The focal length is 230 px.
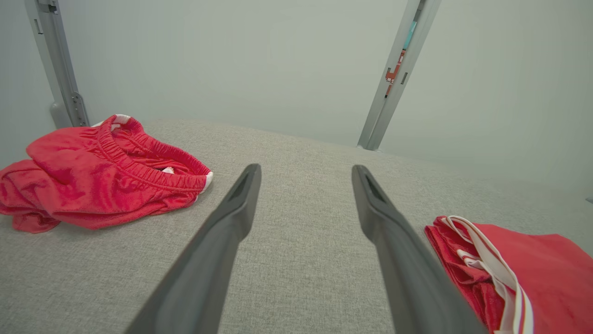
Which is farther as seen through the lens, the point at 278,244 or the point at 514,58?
the point at 514,58

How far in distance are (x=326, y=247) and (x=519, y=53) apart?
2.657 ft

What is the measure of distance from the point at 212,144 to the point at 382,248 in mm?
340

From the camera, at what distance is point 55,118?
25.07 inches

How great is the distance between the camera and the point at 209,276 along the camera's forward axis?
0.061 meters

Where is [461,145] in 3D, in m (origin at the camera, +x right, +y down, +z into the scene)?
(0.570, -0.046, 0.761)

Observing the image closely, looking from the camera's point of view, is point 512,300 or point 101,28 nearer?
point 512,300

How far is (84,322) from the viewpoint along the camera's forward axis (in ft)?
0.487

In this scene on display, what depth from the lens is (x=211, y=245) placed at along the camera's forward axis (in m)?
0.067

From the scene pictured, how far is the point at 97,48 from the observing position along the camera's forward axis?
658mm

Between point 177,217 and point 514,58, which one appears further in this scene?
point 514,58

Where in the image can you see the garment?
(546,274)

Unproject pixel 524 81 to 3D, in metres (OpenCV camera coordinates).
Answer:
(0.689, -0.233, 0.645)

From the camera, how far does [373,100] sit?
701 mm

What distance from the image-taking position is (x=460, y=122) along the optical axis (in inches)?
28.38

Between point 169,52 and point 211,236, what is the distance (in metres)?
0.760

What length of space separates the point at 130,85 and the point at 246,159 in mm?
629

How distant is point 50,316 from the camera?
147 mm
